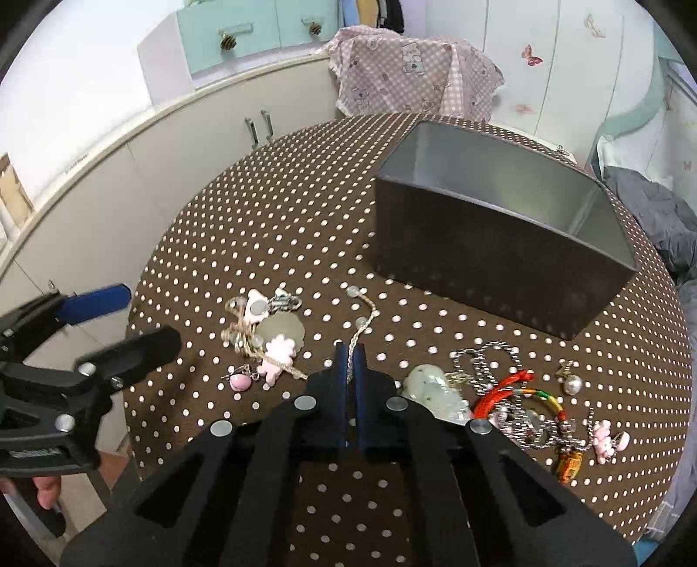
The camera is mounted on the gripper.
Operator: What depth would a depth sensor at the camera report for the spot at column 465, row 277, in centimetres? Tell me briefly.
Robot: The range from the camera to the spot at column 465, row 277 is 13.0cm.
Operator: is the spot at column 148, row 246 more distant from the lens than the spot at column 430, row 345
(Y/N)
Robot: Y.
Operator: Is the spot at column 408, row 191 more distant from the camera than 20cm? (Y/N)
Robot: N.
